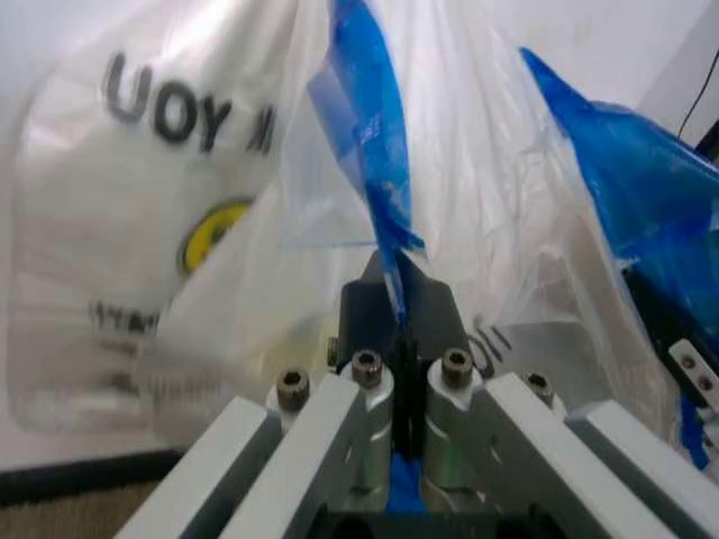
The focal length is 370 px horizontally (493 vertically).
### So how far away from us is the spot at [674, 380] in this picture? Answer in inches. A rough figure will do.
Roughly 8 inches

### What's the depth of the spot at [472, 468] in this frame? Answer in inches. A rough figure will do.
Roughly 3 inches

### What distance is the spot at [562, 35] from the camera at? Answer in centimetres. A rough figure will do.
Roughly 41 centimetres

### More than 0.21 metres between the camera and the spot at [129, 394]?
Yes

